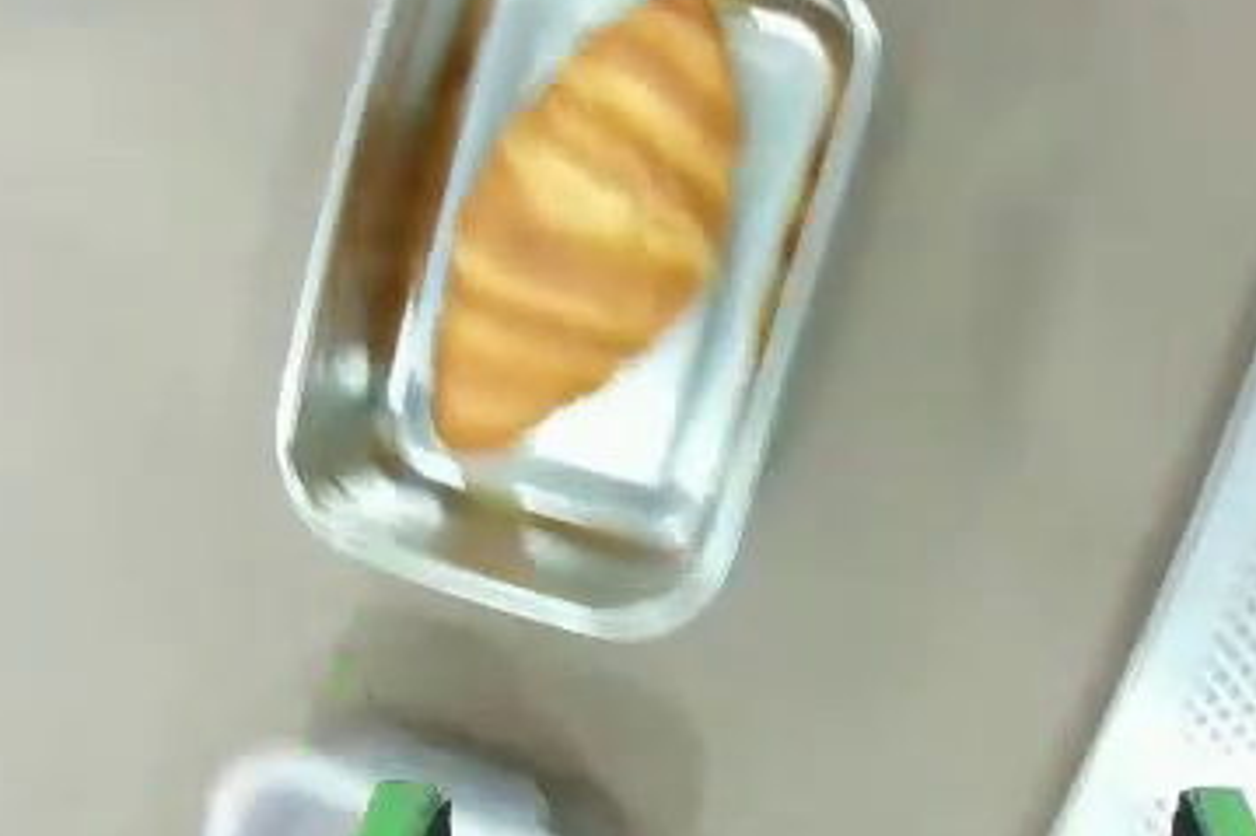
the golden-brown ridged bread roll how wide
No need to be exact. Spell it out.
Answer: Sixty-eight millimetres.
Which is nearer to us in this shot, the golden-brown ridged bread roll or the shiny rectangular steel tray at 600,526?
Answer: The golden-brown ridged bread roll.
how long the golden-brown ridged bread roll in real life
No need to be exact. Spell it out.
Answer: One hundred twenty-three millimetres.
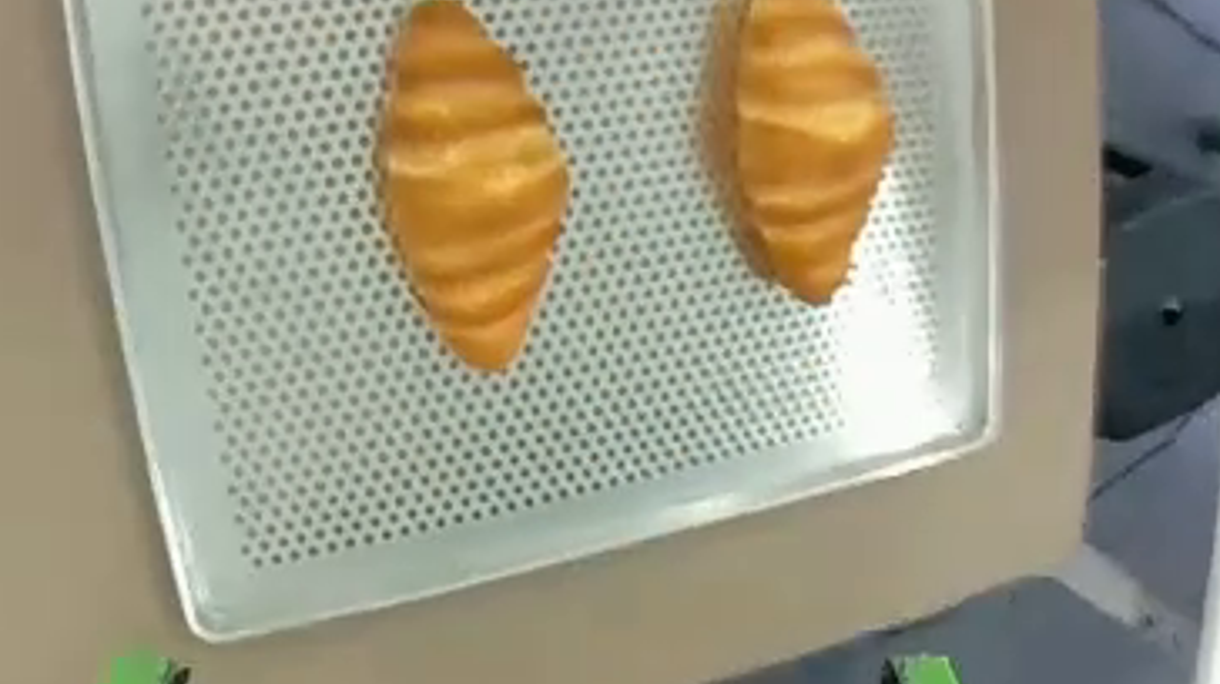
the golden croissant at 477,182 how wide
No need to be exact. Spell it out.
Answer: Seventy millimetres.
how long the golden croissant at 477,182 in real life
No need to be exact. Spell it out.
Answer: One hundred thirty-seven millimetres.
